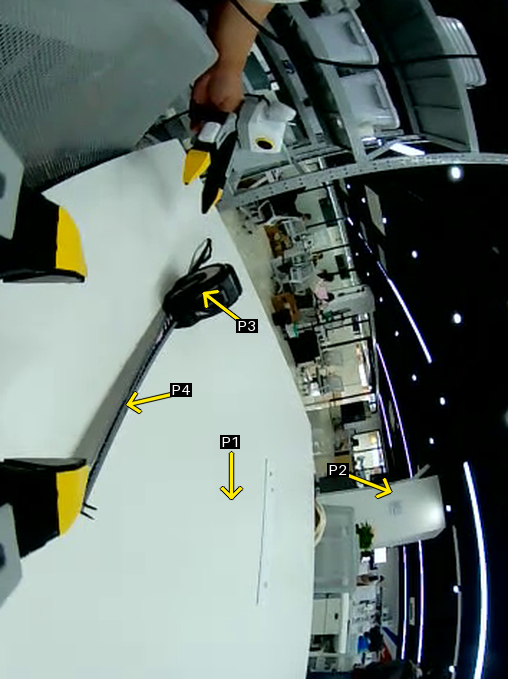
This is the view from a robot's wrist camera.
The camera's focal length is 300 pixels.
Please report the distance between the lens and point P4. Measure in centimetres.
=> 23.8
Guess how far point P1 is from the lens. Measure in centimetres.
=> 39.6
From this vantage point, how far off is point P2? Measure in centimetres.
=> 449.6
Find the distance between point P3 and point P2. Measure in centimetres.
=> 553.6
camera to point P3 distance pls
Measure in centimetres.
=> 34.4
